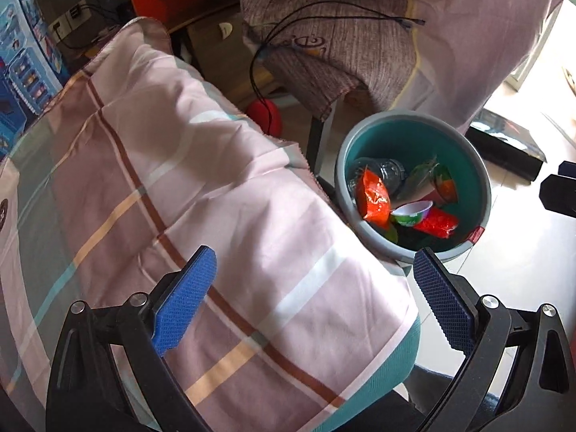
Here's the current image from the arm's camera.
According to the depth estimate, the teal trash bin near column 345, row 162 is 12.8 inches from the camera.
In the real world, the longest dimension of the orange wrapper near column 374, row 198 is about 3.0 inches.
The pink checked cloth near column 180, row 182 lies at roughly 8.9 inches from the camera.
